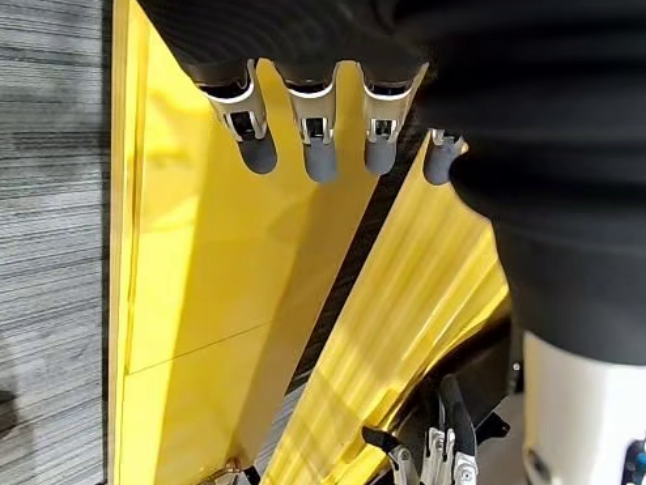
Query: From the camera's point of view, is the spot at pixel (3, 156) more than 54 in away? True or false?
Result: False.
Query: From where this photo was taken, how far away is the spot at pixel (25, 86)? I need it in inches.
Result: 20.3 in.
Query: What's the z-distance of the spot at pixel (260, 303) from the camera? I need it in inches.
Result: 30.3 in.
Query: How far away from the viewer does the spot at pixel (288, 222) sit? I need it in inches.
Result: 26.8 in.
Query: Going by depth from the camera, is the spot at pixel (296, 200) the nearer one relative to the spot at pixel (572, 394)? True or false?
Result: False.
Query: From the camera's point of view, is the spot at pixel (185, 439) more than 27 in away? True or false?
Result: True.
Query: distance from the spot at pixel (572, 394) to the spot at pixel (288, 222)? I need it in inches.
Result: 24.4 in.
